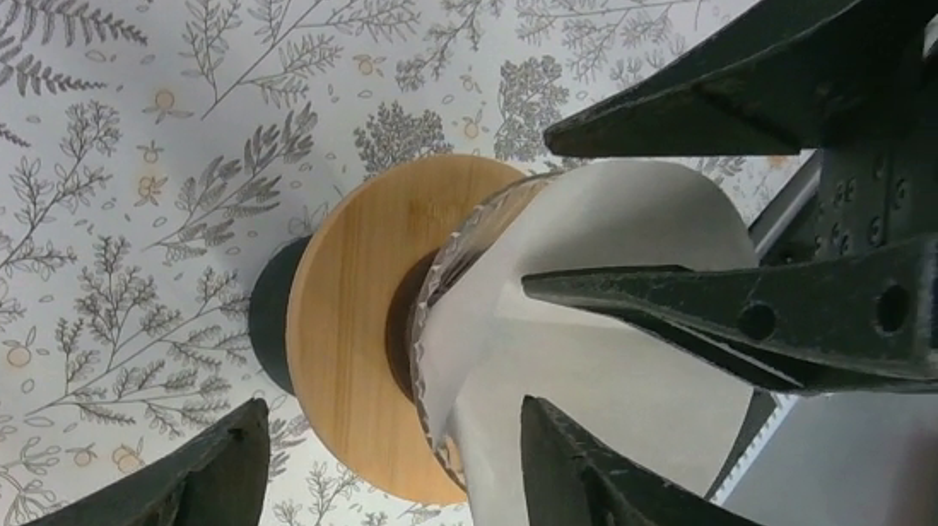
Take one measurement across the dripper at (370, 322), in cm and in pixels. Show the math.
True span ≈ 9.7 cm
Edge pixels: (345, 464), (399, 165)
Apparent span = √((399 - 345)² + (464 - 165)²) = 304 px
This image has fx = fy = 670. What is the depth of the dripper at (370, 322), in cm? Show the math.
Depth = focal length × true span / apparent span = 670 × 9.7 / 304 = 21.4 cm
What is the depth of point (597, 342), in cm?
18.7
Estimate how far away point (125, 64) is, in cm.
30.6
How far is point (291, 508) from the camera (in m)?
0.36
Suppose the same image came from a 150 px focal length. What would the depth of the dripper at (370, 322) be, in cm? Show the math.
Depth = focal length × true span / apparent span = 150 × 9.7 / 304 = 4.8 cm
